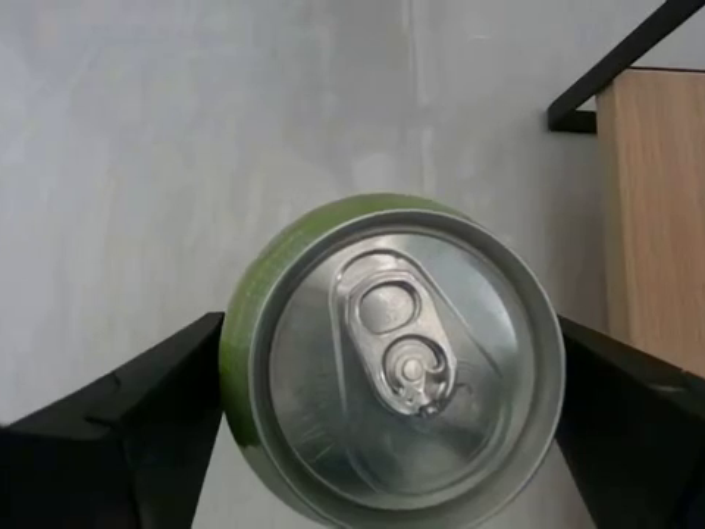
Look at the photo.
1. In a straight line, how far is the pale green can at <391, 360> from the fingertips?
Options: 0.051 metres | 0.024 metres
0.024 metres
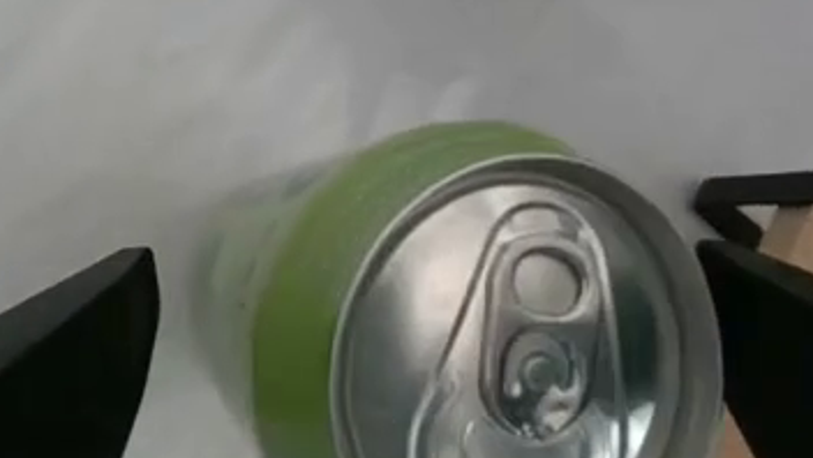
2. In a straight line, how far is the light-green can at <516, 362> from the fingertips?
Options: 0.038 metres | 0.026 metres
0.026 metres
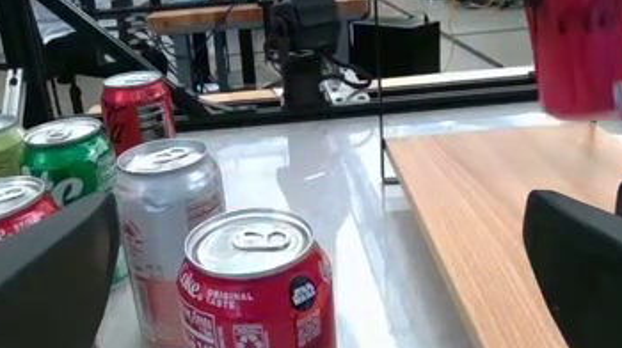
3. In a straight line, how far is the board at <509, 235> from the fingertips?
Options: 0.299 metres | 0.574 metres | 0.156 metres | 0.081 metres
0.299 metres
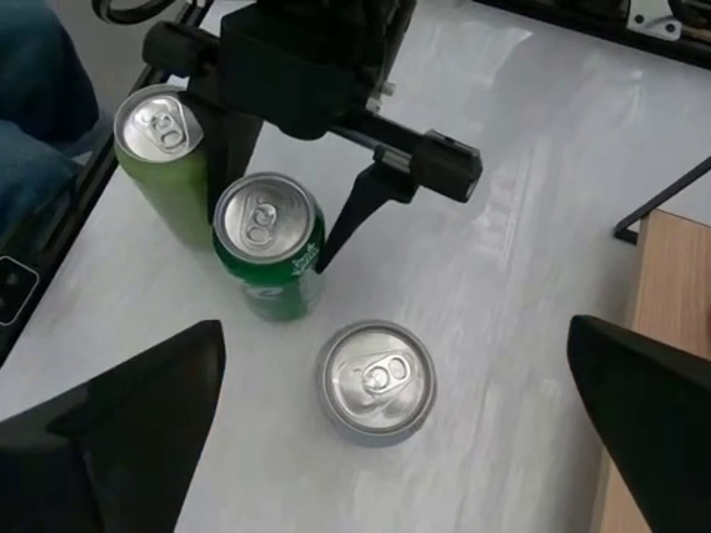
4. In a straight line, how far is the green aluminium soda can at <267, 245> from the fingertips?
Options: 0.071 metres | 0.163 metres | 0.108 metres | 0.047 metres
0.163 metres
